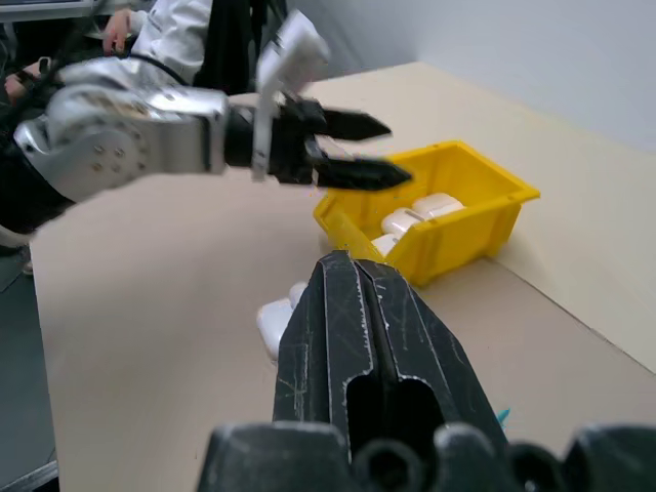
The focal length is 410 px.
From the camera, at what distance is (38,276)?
1.231 feet

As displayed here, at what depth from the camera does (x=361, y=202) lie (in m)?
0.397

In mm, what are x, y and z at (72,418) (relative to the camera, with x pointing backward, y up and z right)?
(-274, -118, -172)

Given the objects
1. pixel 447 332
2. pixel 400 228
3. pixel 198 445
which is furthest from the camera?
pixel 400 228

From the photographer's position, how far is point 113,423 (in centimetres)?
27.4

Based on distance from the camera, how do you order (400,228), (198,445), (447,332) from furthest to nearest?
(400,228), (198,445), (447,332)

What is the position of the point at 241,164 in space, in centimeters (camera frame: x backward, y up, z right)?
(-31.2, 6.3, -6.3)

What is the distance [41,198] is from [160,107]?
10.1 cm

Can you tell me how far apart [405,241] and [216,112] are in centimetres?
17.6

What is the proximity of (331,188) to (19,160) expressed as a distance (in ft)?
0.690

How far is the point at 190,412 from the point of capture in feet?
0.927

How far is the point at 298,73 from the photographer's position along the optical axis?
276 mm

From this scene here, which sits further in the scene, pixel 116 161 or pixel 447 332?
pixel 116 161

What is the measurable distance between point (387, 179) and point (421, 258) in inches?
3.13

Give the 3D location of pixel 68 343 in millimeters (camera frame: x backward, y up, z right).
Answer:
(-320, -78, -204)

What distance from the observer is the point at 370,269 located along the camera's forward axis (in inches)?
3.20

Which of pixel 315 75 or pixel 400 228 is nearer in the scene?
pixel 315 75

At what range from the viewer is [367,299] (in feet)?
0.237

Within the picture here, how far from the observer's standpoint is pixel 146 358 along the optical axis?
31.4cm

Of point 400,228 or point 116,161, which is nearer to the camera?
point 116,161

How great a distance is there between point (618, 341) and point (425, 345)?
0.365 m

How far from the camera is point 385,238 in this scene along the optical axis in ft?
1.236

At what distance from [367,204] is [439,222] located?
8.9 cm
